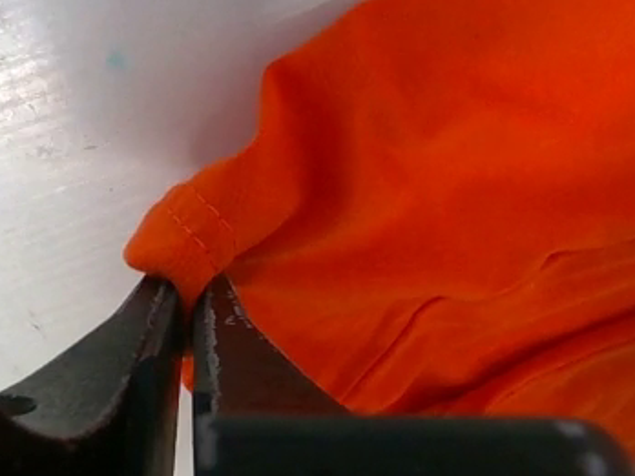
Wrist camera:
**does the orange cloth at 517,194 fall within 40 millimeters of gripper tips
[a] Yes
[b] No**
[b] No

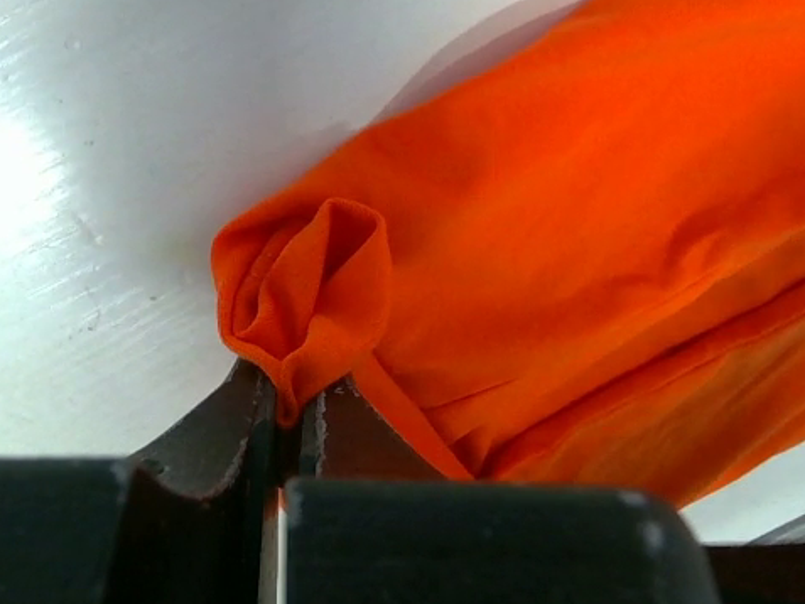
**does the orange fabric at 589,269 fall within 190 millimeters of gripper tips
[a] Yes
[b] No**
[a] Yes

